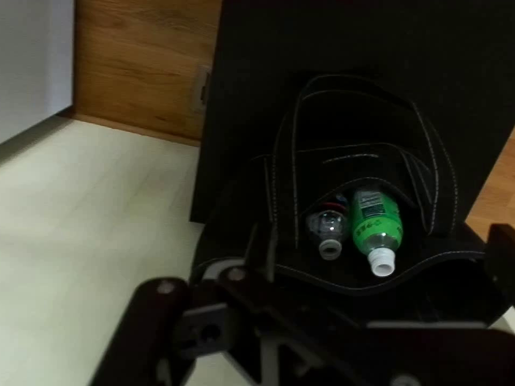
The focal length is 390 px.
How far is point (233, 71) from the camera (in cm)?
64.8
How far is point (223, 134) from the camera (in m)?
0.699
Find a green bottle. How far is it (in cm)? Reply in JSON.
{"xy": [377, 224], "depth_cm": 48.6}
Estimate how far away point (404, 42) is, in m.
0.635
